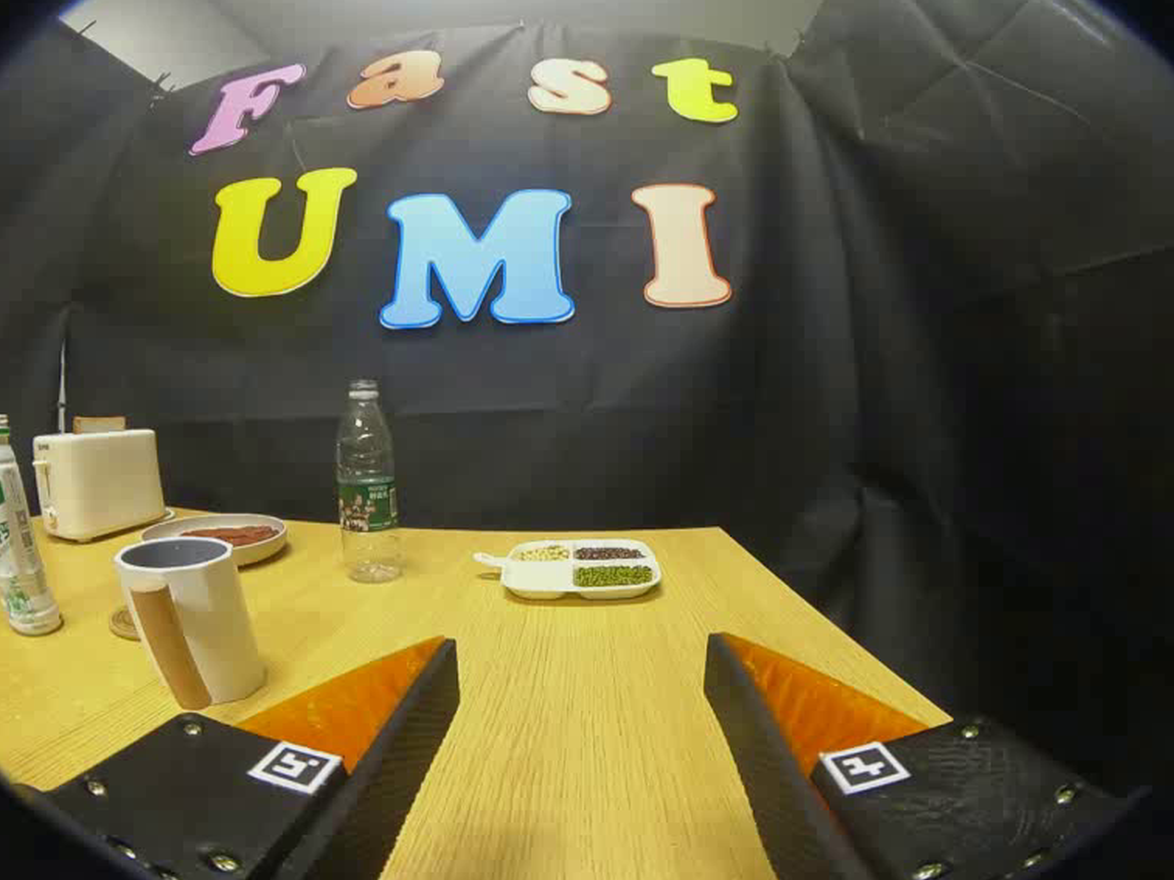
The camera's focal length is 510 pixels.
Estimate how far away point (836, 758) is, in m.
0.070
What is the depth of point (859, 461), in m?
0.866
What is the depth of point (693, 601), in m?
0.454
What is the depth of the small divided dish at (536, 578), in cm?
51.3
